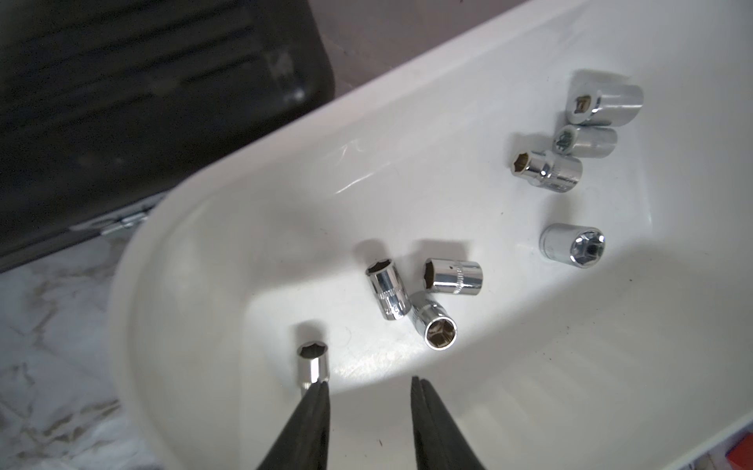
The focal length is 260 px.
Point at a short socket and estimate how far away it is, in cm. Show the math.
Location: (550, 170)
Endpoints: (515, 160), (579, 179)
Span in the image = √((579 - 515)² + (179 - 160)²) = 67 px
True span ≈ 3.2 cm
Depth = focal length · true span / span in the image = 260 · 3.2 / 67 = 12.4 cm
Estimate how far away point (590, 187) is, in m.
0.145
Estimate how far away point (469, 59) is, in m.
0.063
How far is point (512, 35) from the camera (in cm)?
6.3
